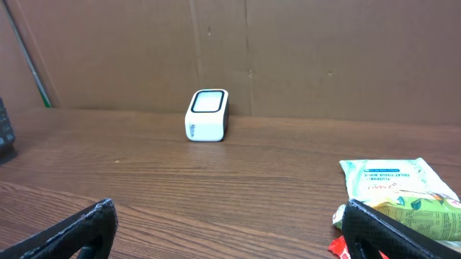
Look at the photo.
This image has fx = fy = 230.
Please say if the package at [425, 213] is on the left or right of the tool. Answer: right
How far forward of the tool tip is the package at [425, 213], along the tool axis, in cm? Digits only. Answer: 12
